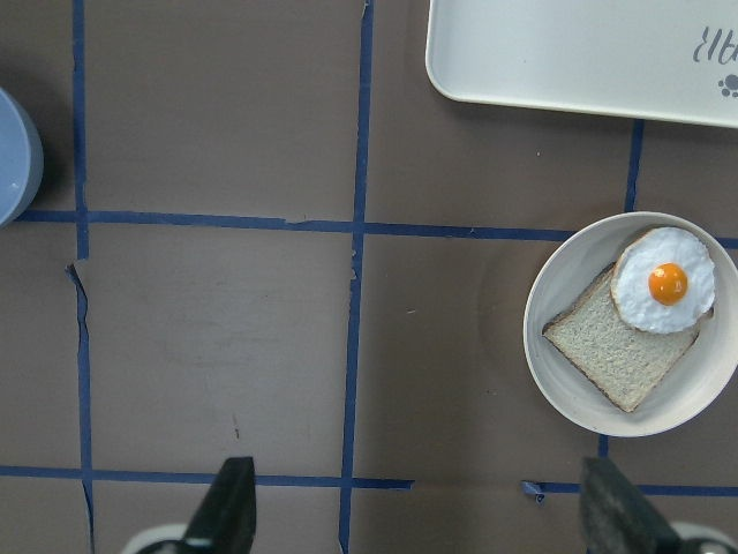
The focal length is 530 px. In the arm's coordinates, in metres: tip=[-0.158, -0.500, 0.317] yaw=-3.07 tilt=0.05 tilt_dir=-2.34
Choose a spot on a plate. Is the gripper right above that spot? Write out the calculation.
Plate: pixel (700, 374)
Spot straight below the gripper: (376, 312)
Offset right in the image ≈ 0.295 m
Offset up in the image ≈ -0.061 m
Image right, in the arm's axes = (cos(yaw), sin(yaw)) = (cos(-3.07), sin(-3.07)) = (-0.997, -0.072)
Image up, in the arm's axes = (-sin(yaw), cos(yaw)) = (0.072, -0.997)
Move = offset right × image right + offset up × image up = 0.295 × (-0.997, -0.072) + (-0.061) × (0.072, -0.997) = (-0.299, 0.040) m
Goal = tip + move = (-0.158, -0.500) + (-0.299, 0.040) = (-0.457, -0.460) m
Distance to move = √((-0.299)² + 0.040²) = 0.302 m
Lined up (within 0.02 m)? 0.302 ≥ 0.02, so no
